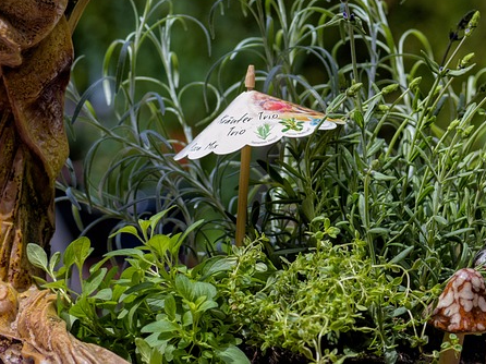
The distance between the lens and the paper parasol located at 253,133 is 75 cm.
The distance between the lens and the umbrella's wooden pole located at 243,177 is 81 cm.
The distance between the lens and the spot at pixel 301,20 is 96 cm.
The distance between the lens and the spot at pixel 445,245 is 82 cm.
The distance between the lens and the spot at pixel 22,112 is 73 cm.
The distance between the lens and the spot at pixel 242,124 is 77 cm.
